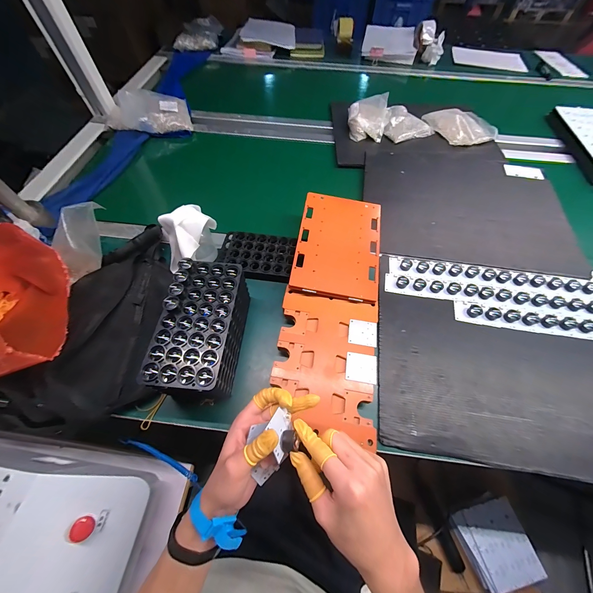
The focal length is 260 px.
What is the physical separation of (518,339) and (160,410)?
0.628 m

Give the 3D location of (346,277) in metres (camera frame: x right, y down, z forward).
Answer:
(0.093, -0.035, 0.469)

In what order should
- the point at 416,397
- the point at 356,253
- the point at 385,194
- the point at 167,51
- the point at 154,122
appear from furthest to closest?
the point at 167,51 → the point at 154,122 → the point at 385,194 → the point at 356,253 → the point at 416,397

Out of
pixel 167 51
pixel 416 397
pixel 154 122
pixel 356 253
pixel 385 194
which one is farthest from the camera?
pixel 167 51

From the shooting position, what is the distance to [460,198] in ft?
2.103

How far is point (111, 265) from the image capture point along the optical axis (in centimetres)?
49.6

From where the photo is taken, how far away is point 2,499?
0.353 m

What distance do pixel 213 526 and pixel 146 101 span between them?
1030mm

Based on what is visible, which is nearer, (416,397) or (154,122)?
(416,397)

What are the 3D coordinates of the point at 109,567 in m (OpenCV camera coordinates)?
(-0.287, 0.416, 0.392)

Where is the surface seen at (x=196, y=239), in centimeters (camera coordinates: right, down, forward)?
(-17.9, -10.1, 45.7)

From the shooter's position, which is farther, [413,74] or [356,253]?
[413,74]

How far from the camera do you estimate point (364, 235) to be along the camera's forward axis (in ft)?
1.671

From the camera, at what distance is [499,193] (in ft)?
2.140

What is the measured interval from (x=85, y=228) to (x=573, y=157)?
1235 millimetres

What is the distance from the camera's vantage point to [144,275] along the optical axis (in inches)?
19.38

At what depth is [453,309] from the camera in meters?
0.492

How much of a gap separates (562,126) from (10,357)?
1.408 meters

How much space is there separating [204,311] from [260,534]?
40.2cm

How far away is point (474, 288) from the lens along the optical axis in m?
0.495

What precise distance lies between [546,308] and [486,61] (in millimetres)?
1227

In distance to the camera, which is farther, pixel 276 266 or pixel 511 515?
pixel 511 515

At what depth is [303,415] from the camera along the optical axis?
371mm
